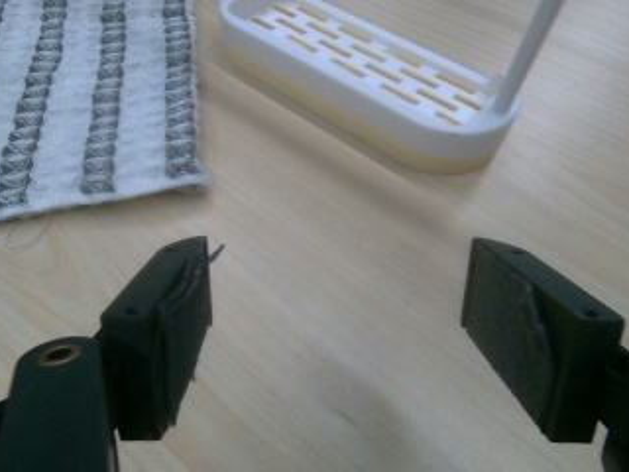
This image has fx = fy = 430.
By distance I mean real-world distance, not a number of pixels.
Any idea how far the spot at pixel 425,303 is from the spot at pixel 246,274? Tell me briefly. -> Around 6.7 cm.
Where along the depth axis is the spot at pixel 130,63, counting from the camera? Tell me briefly. -> Estimated at 21.6 cm.
Between the spot at pixel 392,368 and the spot at pixel 480,91, which is nearer the lens? Answer in a sentence. -> The spot at pixel 392,368 is nearer.
What's the z-distance of the spot at pixel 2,244 from the camera? Tell me briefly. -> 16.1 cm from the camera.
Quick one: depth of the spot at pixel 246,274? Answer in a sentence. -> The camera is 16.1 cm from the spot at pixel 246,274.
